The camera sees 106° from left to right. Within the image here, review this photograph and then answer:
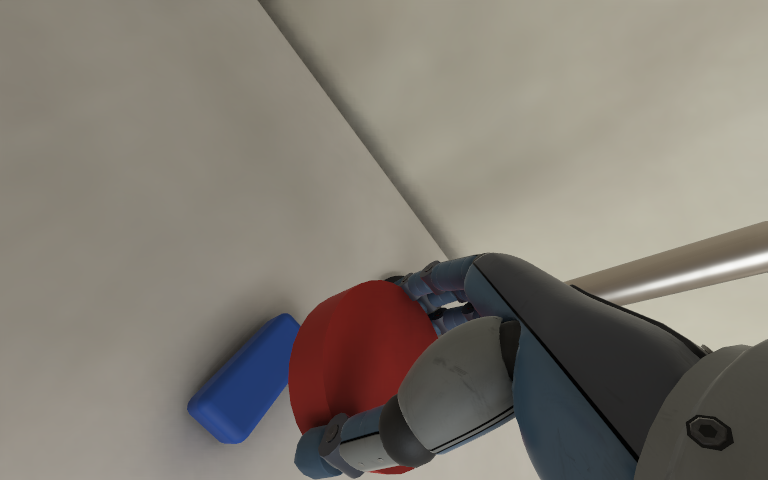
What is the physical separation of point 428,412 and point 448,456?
0.413 metres

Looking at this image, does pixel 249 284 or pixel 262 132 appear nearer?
pixel 249 284

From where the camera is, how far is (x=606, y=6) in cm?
37.9

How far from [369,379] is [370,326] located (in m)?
0.023

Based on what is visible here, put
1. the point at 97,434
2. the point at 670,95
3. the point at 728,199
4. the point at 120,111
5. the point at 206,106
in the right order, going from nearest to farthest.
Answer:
1. the point at 97,434
2. the point at 120,111
3. the point at 206,106
4. the point at 670,95
5. the point at 728,199

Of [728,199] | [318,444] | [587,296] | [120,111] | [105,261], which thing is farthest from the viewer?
[728,199]

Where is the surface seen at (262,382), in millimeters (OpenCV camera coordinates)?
(-99, 116, 237)

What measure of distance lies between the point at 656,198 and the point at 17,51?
769mm

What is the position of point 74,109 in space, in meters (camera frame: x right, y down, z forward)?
(-0.275, -0.116, 0.259)

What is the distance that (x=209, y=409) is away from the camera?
20.7 cm

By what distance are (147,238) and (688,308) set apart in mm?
791

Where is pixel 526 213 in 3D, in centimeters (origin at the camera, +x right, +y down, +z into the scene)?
(26.6, -4.9, 54.5)

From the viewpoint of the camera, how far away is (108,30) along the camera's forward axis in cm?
31.0

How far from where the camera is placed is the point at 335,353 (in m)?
0.119

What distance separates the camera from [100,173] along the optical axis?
0.253m

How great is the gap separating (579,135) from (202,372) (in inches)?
22.60

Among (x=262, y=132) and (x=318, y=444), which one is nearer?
(x=318, y=444)

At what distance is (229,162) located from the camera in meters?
0.347

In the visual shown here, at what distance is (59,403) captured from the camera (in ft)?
0.613

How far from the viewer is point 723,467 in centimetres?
3.3

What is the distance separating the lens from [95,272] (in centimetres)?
22.4

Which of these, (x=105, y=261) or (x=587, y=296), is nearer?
(x=587, y=296)

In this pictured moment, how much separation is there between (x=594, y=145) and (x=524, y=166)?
0.101m
